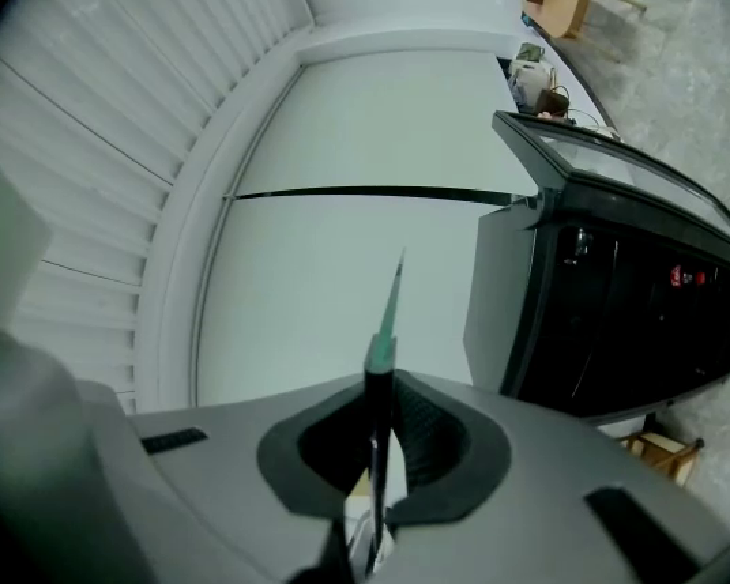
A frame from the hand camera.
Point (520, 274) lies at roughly 24.4 centimeters from the camera.
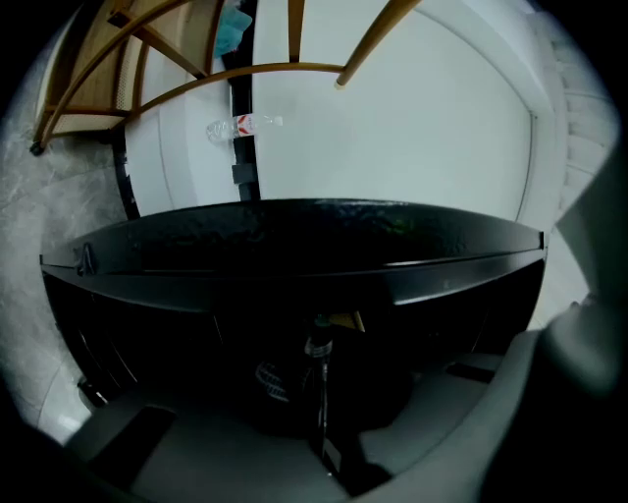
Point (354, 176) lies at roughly 54.5 centimeters from the camera.
